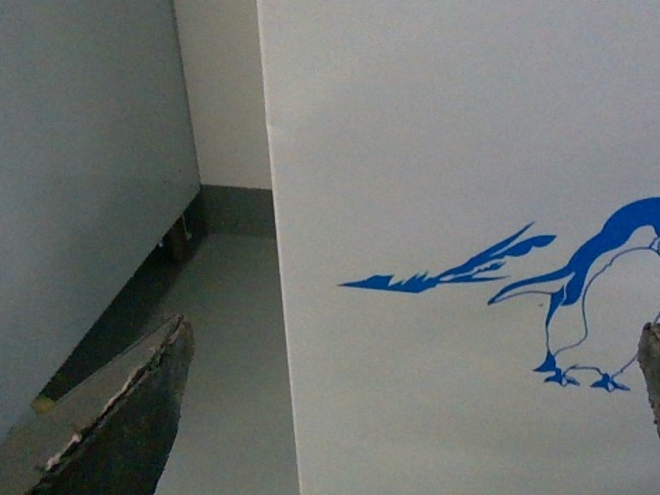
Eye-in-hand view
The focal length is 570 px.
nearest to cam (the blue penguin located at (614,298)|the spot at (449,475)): The blue penguin located at (614,298).
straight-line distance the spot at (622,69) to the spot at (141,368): 226 mm.
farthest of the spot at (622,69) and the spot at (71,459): The spot at (622,69).
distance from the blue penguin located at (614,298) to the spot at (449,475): 180 mm.
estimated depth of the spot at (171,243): 976 mm.
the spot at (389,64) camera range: 245 mm.
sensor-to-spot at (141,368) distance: 84 mm.
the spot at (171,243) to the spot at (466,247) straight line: 766 mm.
